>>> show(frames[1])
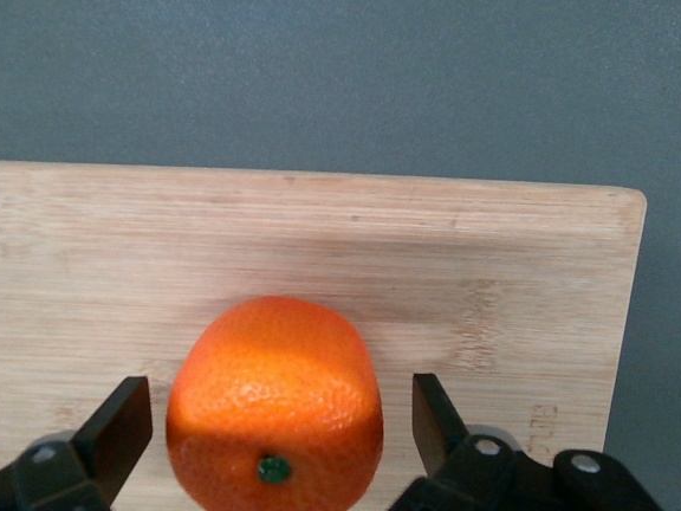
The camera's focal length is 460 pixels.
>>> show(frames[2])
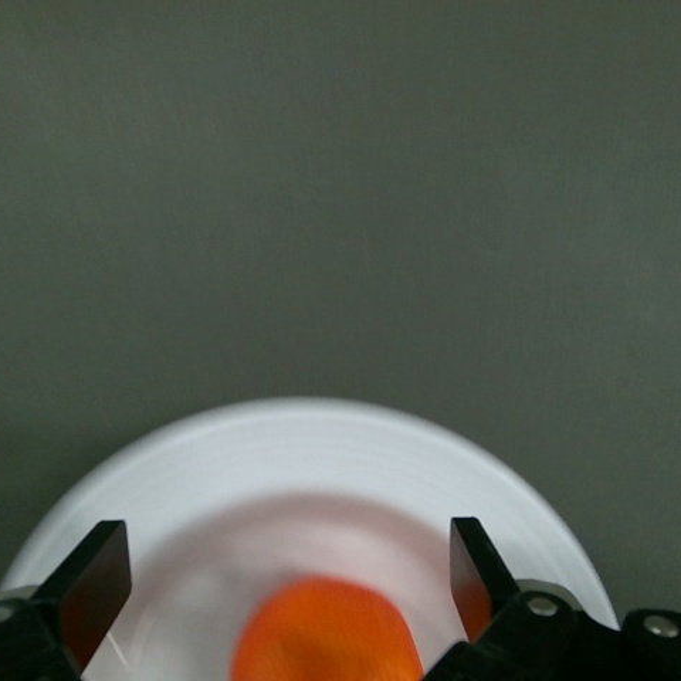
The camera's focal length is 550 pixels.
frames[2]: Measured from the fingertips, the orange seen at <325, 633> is 5.1 cm away.
